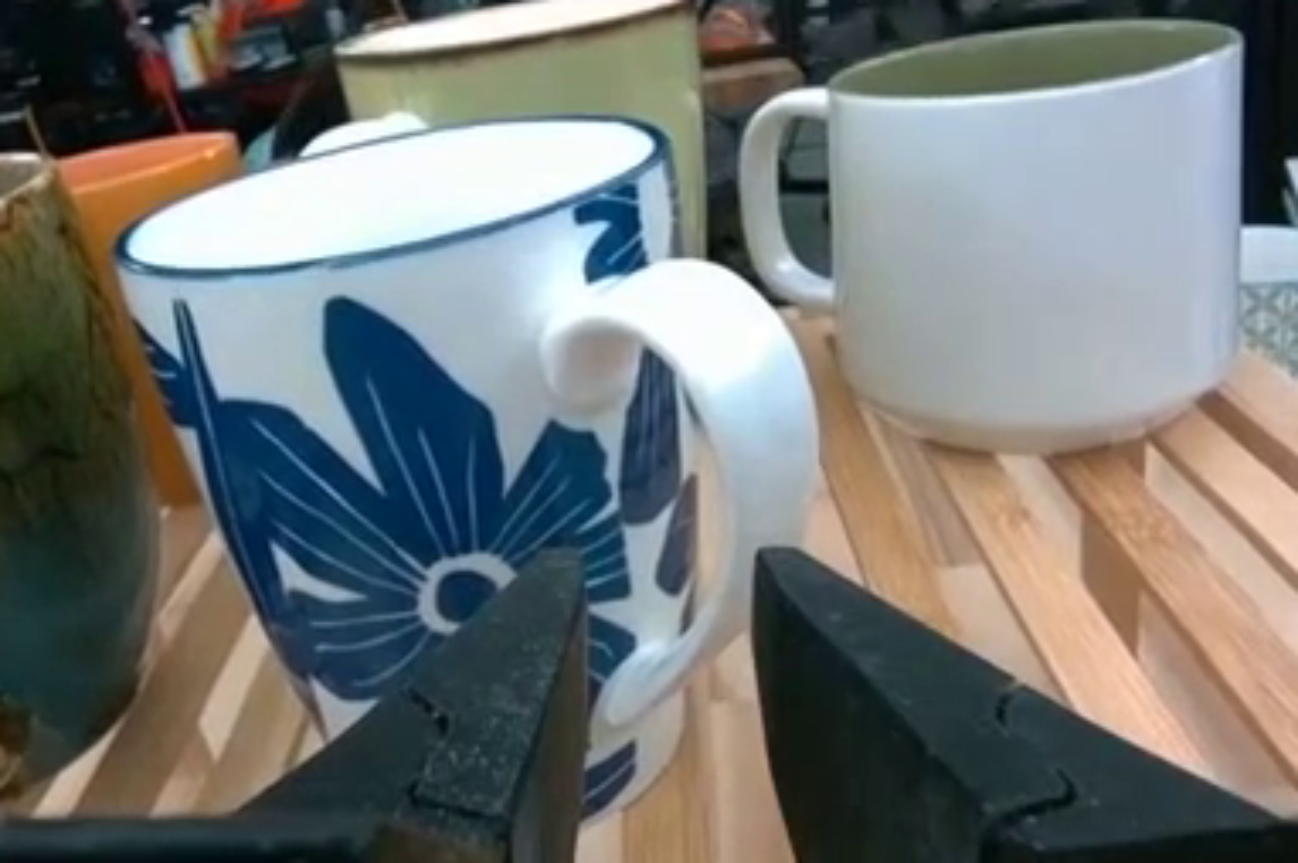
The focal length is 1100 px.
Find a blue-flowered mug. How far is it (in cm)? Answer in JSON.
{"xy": [402, 297], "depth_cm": 13.6}
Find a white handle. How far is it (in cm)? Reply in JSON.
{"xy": [681, 310], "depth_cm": 13.0}
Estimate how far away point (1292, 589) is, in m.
0.215
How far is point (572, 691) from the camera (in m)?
0.086
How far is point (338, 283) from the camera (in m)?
0.134
